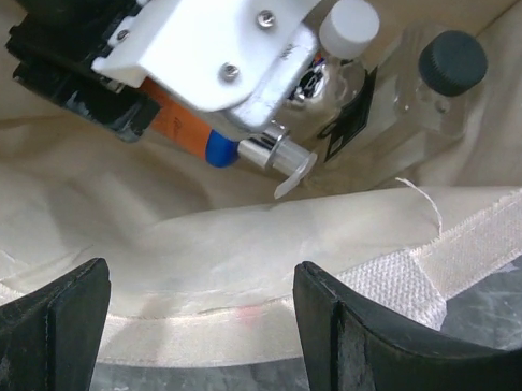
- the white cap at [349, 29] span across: 29mm
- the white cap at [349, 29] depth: 243mm
